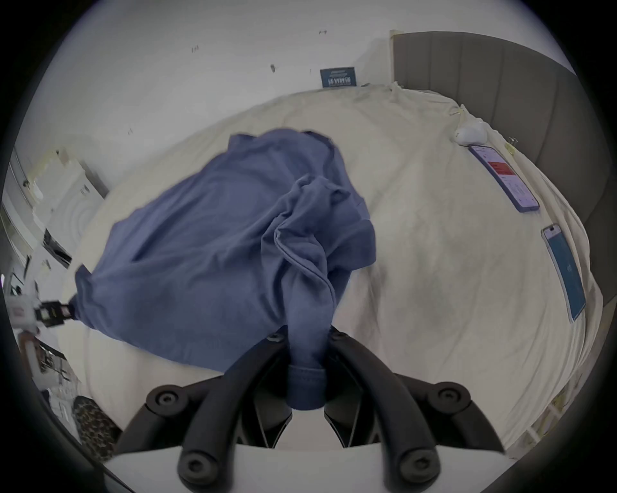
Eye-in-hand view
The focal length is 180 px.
- Which has the lower depth value, point <433, 185> or point <438, 150>?
= point <433, 185>
- From the camera's point of view, which is nearer: point <464, 217> or point <408, 131>?
= point <464, 217>
- point <402, 151> further than 11cm from cam
(yes/no)
= yes
- Is point <396, 131> located more distant from the camera compared to point <313, 129>? (yes/no)
= no
